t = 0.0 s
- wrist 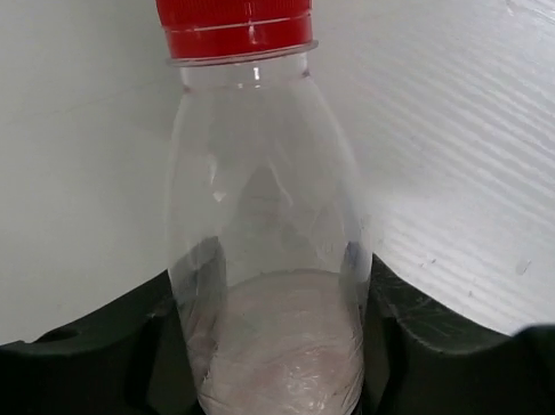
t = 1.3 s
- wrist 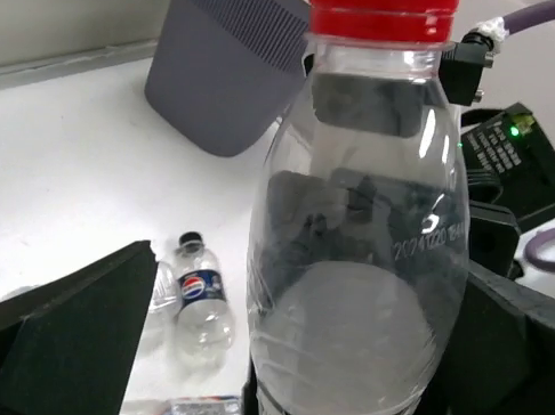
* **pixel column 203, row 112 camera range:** 68.4 centimetres
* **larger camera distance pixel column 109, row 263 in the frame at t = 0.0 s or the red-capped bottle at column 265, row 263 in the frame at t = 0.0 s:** pixel column 109, row 263 in the frame at t = 0.0 s
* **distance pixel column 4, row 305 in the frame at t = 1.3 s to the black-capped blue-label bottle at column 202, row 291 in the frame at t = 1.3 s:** 42.1 centimetres
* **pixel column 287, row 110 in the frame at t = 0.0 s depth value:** 10.8 centimetres
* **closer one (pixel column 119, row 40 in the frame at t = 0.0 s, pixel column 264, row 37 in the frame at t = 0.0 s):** pixel column 264, row 37 in the frame at t = 0.0 s
